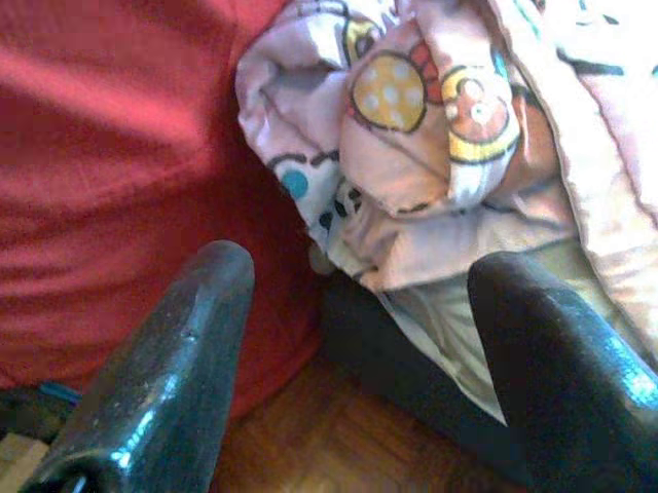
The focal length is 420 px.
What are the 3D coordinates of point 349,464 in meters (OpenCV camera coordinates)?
(0.029, 0.316, 0.596)

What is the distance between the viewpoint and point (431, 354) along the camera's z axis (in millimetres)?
455

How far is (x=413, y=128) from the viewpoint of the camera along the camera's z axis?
0.32 m

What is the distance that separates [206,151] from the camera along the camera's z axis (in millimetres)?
370

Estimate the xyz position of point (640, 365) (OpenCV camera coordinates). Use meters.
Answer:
(0.046, 0.017, 0.060)

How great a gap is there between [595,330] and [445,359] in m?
0.40

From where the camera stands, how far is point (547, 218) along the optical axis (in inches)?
12.79

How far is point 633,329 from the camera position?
30.8 cm

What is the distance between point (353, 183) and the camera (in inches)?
13.62

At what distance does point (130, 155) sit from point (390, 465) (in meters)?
0.54

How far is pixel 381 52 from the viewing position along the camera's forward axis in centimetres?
34.5

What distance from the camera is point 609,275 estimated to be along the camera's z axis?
31.3 centimetres

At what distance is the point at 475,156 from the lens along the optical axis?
29.4 cm

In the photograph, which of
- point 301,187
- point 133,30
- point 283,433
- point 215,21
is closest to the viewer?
point 133,30

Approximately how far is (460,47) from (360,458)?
21.52 inches

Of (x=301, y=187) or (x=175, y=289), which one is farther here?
(x=301, y=187)

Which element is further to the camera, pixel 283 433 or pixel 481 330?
pixel 283 433

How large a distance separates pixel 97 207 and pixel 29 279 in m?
0.07

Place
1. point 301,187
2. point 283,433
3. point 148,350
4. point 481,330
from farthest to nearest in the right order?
point 283,433, point 301,187, point 481,330, point 148,350

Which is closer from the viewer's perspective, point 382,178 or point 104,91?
point 104,91

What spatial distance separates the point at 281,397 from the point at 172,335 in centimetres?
63.7

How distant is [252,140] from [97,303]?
0.671ft

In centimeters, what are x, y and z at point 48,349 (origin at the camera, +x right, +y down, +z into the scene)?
(-25.2, 9.3, 37.2)
